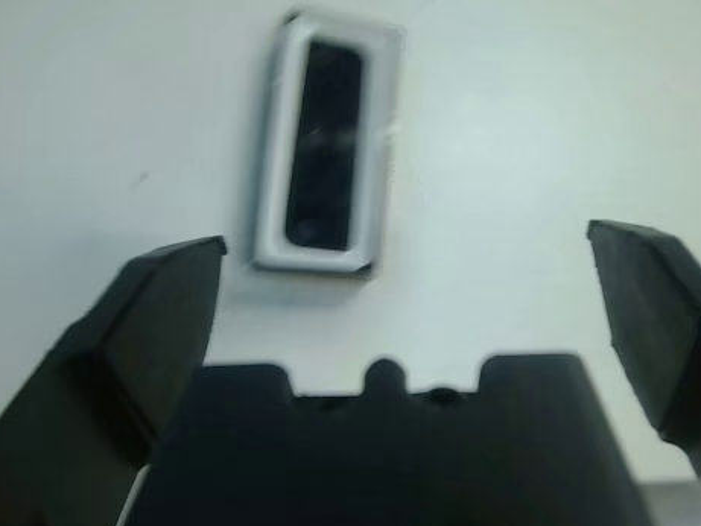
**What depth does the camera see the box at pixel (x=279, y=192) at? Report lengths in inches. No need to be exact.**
~7in

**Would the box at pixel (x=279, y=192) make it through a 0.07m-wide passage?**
yes

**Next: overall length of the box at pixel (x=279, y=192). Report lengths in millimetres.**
~104mm

